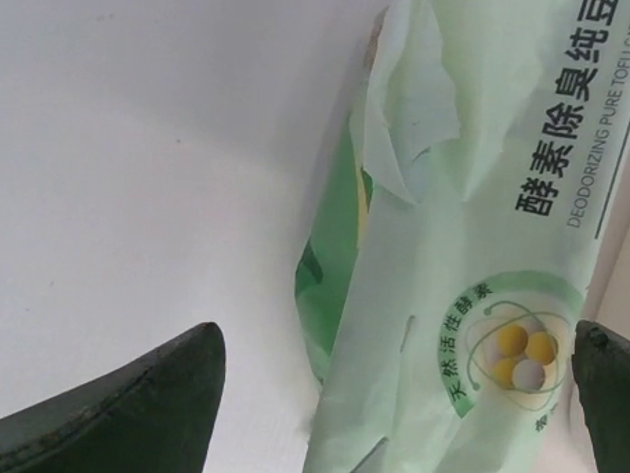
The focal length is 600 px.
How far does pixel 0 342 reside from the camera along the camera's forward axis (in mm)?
288

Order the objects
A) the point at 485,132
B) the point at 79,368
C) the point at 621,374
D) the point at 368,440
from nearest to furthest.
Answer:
the point at 621,374
the point at 368,440
the point at 485,132
the point at 79,368

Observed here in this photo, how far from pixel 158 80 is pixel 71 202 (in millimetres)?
71

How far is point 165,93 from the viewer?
0.305 meters

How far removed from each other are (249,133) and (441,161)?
165mm

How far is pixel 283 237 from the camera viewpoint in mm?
318

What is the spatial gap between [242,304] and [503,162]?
0.179 m

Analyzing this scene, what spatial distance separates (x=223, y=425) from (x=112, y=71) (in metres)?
0.181

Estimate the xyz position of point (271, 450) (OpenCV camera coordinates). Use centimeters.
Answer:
(-2.2, 11.3, 31.5)

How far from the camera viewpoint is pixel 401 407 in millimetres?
152

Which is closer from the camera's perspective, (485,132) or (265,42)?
(485,132)

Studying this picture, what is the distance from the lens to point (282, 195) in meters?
0.318

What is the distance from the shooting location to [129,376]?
0.364ft

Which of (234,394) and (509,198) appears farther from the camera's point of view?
(234,394)

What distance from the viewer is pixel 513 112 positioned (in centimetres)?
17.1

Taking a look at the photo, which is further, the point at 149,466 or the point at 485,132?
the point at 485,132

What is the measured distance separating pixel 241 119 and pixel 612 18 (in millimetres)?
190

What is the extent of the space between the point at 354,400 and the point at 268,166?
18.6 centimetres

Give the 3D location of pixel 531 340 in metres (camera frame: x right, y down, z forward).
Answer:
(0.060, 0.029, 0.157)

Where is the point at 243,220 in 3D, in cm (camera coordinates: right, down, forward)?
(-3.5, -0.8, 31.3)

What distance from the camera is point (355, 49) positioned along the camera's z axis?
0.328 m

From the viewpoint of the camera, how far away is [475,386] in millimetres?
156

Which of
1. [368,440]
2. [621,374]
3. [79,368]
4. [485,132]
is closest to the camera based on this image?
[621,374]
